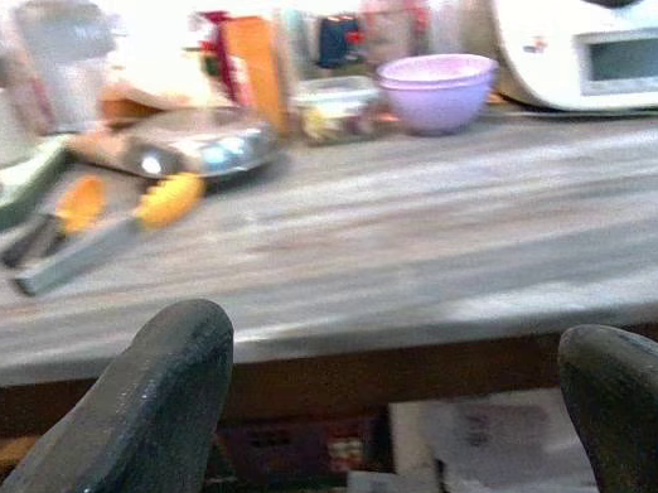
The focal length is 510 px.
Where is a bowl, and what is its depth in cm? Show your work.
Position in the image: (438, 93)
Endpoints: (386, 94), (487, 94)
Size in the image = 487 − 386 = 101 px
Actual size ≈ 11.9 cm
Depth = focal length × actual size / size in the image = 510 × 11.9 / 101 = 60.1 cm
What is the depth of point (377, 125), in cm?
64.9
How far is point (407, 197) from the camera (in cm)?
45.9
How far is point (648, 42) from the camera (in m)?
0.61
